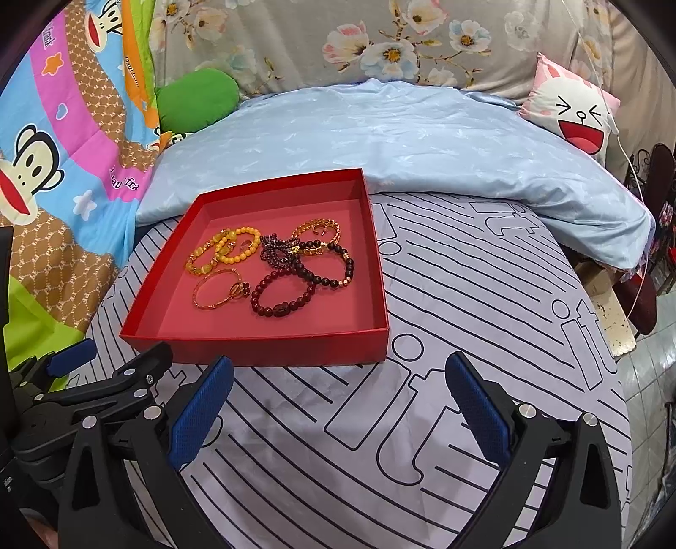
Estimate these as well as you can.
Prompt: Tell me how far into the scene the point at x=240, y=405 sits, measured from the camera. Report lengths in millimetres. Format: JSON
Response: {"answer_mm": 184}

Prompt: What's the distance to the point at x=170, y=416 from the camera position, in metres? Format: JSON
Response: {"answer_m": 0.062}

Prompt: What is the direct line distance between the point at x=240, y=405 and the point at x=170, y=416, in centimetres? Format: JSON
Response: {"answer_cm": 13.6}

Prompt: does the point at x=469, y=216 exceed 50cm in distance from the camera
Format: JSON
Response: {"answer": false}

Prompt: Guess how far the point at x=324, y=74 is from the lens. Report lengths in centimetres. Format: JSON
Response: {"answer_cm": 78.2}

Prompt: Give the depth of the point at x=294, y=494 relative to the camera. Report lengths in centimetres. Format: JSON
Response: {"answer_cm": 13.7}

